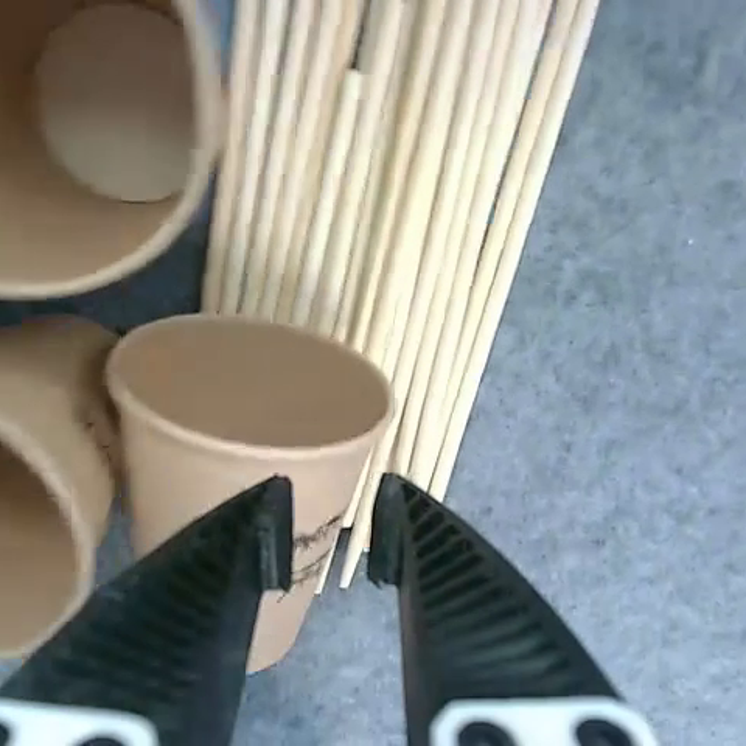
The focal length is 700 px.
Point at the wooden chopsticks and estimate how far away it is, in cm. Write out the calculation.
Pixel: (445, 204)
Edge pixels: (206, 264), (506, 298)
Size in the image = √((506 − 206)² + (298 − 264)²) = 302 px
Physical size ≈ 9.3 cm
Distance = focal length × physical size ÷ size in the image = 700 × 9.3 ÷ 302 = 21.6 cm
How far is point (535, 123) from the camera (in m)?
0.203
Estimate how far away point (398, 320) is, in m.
0.218
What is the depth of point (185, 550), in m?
0.104
